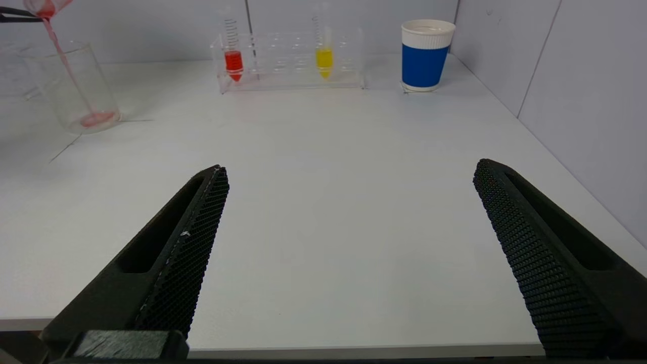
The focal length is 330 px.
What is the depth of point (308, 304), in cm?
23.6
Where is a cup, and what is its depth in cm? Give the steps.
Pixel: (427, 33)
Opposite edges: (402, 55), (446, 55)
Size in pixels = 446 − 402 = 44 px
Physical size ≈ 6.2 cm
Distance = focal length × physical size / size in pixels = 330 × 6.2 / 44 = 46.5 cm
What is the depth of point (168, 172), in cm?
36.8
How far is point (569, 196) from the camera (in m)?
0.316
